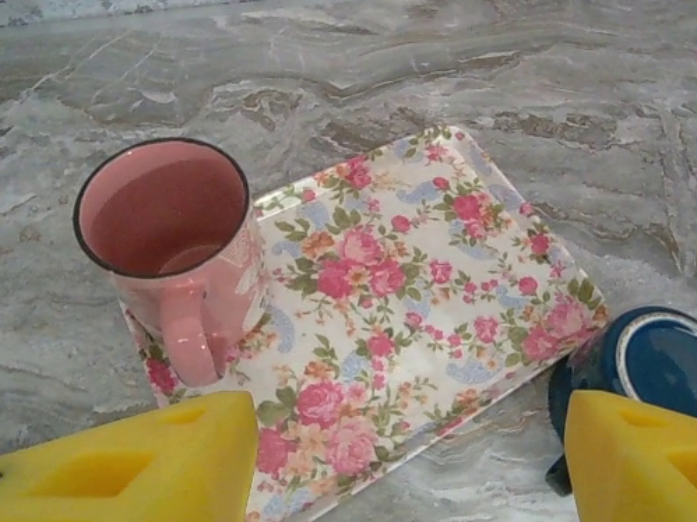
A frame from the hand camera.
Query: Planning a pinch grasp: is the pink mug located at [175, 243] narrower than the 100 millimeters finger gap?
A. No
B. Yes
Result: B
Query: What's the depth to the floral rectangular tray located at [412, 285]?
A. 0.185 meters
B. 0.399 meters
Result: B
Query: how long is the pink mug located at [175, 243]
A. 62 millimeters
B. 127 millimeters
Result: B
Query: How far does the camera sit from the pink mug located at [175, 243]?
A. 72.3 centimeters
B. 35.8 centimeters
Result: B
